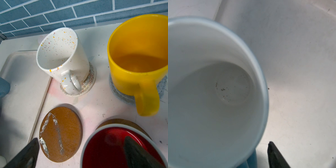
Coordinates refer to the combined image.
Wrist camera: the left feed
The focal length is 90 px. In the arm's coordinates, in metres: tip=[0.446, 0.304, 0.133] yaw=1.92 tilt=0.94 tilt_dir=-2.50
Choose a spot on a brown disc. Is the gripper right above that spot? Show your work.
Brown disc: pixel (125, 121)
Where the gripper would land: (86, 140)
Gap right in the picture ~ 0.050 m
Gap up in the picture ~ 0.026 m
Picture right, in the arm's axes = (cos(yaw), sin(yaw)) = (cos(1.92), sin(1.92)) = (-0.342, 0.940)
Picture up, in the arm's axes = (-sin(yaw), cos(yaw)) = (-0.940, -0.342)
Move = gap right * picture right + gap up * picture up = 0.050 * (-0.342, 0.940) + 0.026 * (-0.940, -0.342) = (-0.042, 0.038) m
Target = tip + move = (0.446, 0.304) + (-0.042, 0.038) = (0.404, 0.342) m
Distance to move = sqrt((-0.042)**2 + 0.038**2) = 0.057 m
Lined up (within 0.02 m)? 0.057 >= 0.02, so no
